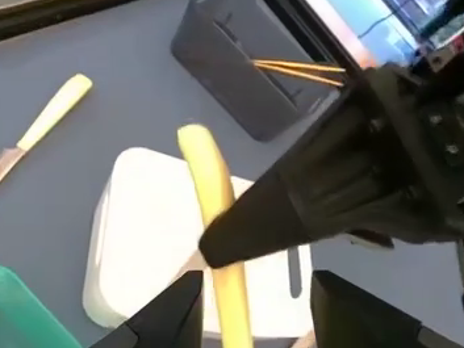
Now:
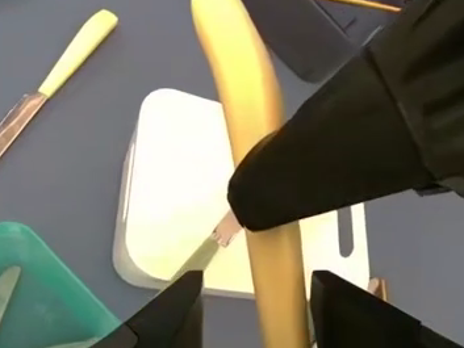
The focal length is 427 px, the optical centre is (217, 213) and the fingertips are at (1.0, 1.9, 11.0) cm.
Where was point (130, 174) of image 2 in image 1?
[104, 222]
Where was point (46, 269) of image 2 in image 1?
[22, 311]
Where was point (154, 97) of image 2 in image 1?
[127, 155]
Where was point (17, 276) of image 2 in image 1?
out of view
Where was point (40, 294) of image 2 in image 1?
[12, 336]
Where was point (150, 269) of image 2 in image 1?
[120, 309]
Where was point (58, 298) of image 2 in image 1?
[30, 339]
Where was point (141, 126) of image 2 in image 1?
[115, 179]
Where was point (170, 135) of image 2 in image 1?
[141, 189]
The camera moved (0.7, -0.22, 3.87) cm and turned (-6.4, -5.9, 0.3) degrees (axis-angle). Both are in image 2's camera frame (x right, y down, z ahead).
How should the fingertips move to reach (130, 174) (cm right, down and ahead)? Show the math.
Match in image 1: (104, 222)
Lens distortion: small
Corrected for the turn = (104, 222) rotated by (6.4, 5.9, -0.3) degrees = (150, 175)
Parallax in x = 150 - 130 = 20 px
Pixels from centre = 150 - 217 = -67 px
Depth = (focal length * move right - pixels from centre * move ahead) / parallax = (427 * 0.7 - (-67) * 3.87) / 20 = (298.9 - (-259.29)) / 20 = 558.19 / 20 = 27.9 cm
Right of the camera = (x - centre x) * depth / focal length = (130 - 217) * 27.9 / 427 = -5.7 cm
Down from the camera = (y - centre y) * depth / focal length = (174 - 213) * 27.9 / 427 = -2.5 cm
From the fingertips = (right, down, depth) - fingertips = (-5.7, -2.5, 27.9) - (1.0, 1.9, 11.0) = (-6.7, -4.4, 16.9) cm
Is that point where the fingertips would close? no
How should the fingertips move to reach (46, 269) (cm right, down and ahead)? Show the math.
Match in image 1: (22, 311)
Lens distortion: small
Corrected for the turn = (22, 311) rotated by (6.4, 5.9, -0.3) degrees = (76, 260)
Parallax in x = 76 - 46 = 30 px
Pixels from centre = 76 - 217 = -141 px
Depth = (focal length * move right - pixels from centre * move ahead) / parallax = (427 * 0.7 - (-141) * 3.87) / 30 = (298.9 - (-545.67)) / 30 = 844.57 / 30 = 28.2 cm
Right of the camera = (x - centre x) * depth / focal length = (46 - 217) * 28.2 / 427 = -11.3 cm
Down from the camera = (y - centre y) * depth / focal length = (269 - 213) * 28.2 / 427 = 3.7 cm
From the fingertips = (right, down, depth) - fingertips = (-11.3, 3.7, 28.2) - (1.0, 1.9, 11.0) = (-12.3, 1.8, 17.2) cm
Is that point where the fingertips would close? no
